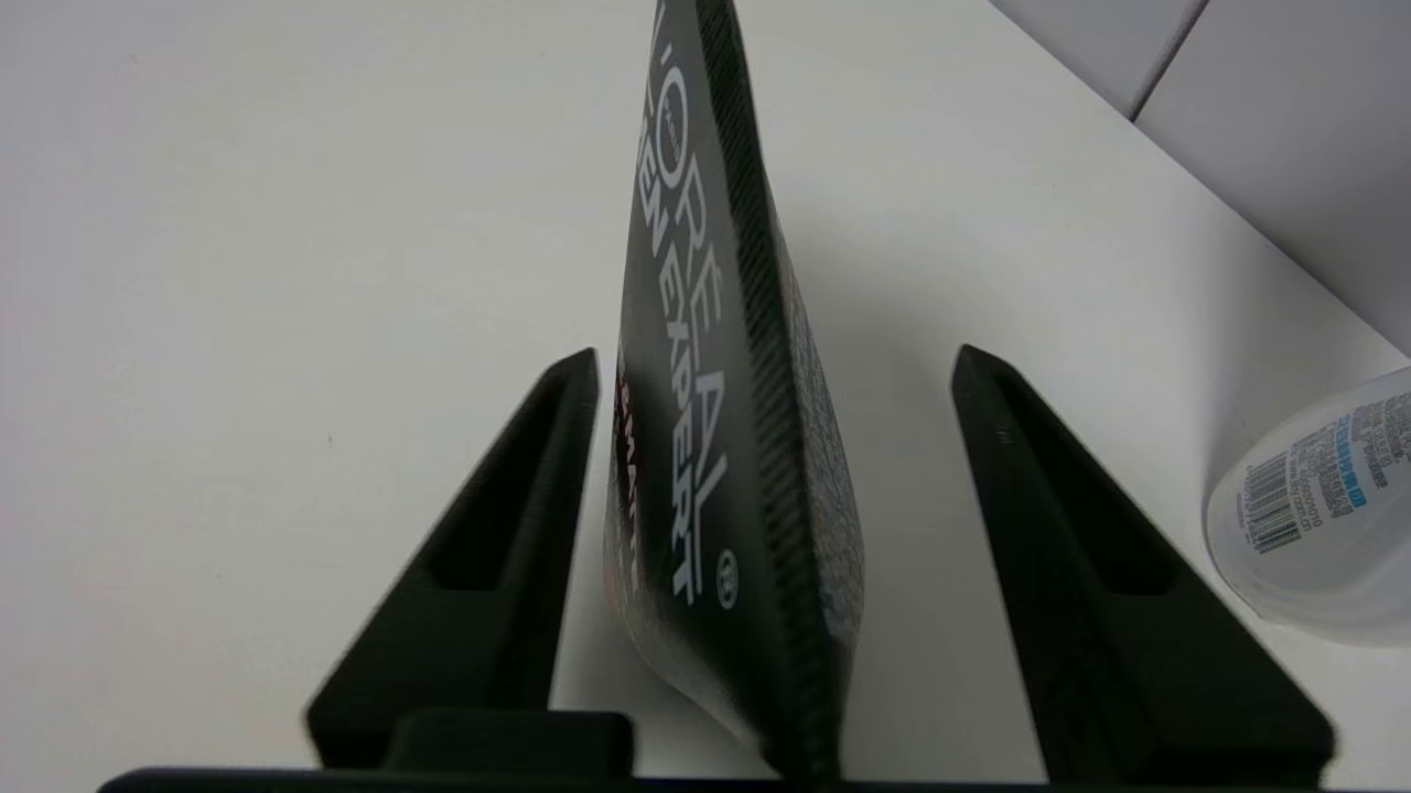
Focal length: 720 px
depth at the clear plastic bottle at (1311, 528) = 0.140m
